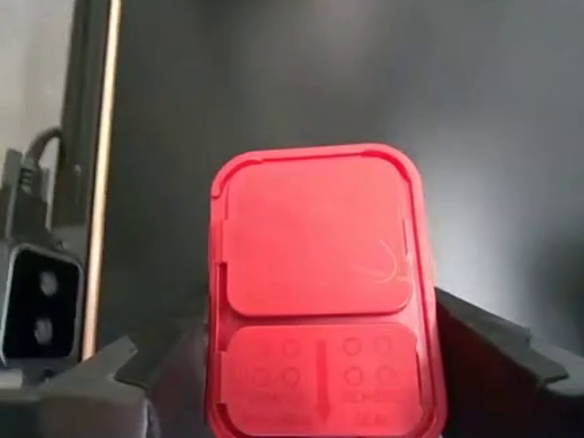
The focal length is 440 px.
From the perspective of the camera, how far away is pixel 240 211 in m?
0.093

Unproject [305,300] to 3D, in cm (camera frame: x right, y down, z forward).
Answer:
(0.3, 1.6, 8.6)

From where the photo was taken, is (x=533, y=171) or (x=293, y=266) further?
(x=533, y=171)

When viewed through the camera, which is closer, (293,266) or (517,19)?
(293,266)

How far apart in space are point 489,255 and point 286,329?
0.457ft

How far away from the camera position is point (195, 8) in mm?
236

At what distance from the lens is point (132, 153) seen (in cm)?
21.2

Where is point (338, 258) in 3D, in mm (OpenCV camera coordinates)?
(9, 8, 88)

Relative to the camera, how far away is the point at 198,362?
0.275ft

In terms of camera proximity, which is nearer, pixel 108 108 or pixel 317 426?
pixel 317 426

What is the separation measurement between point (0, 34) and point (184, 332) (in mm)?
1518

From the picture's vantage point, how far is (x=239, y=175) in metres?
0.097

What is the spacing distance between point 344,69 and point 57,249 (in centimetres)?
16.4

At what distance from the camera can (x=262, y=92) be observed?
22.0cm

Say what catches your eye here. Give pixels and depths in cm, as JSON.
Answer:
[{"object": "red-topped spice container", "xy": [321, 302], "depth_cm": 8.5}]

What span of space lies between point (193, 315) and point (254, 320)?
12mm

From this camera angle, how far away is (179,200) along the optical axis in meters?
0.205

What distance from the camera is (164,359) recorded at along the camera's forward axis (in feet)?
0.216
